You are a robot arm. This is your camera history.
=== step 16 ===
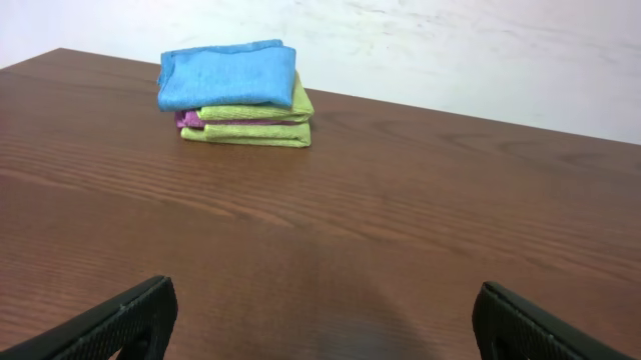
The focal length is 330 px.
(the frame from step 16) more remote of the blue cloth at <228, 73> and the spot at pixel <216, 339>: blue cloth at <228, 73>
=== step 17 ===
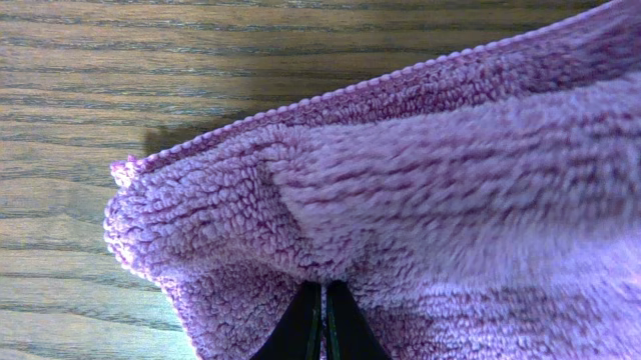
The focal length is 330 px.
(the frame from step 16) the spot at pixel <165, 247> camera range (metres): 0.291
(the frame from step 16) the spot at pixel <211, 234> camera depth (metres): 0.309
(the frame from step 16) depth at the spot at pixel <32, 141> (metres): 0.386
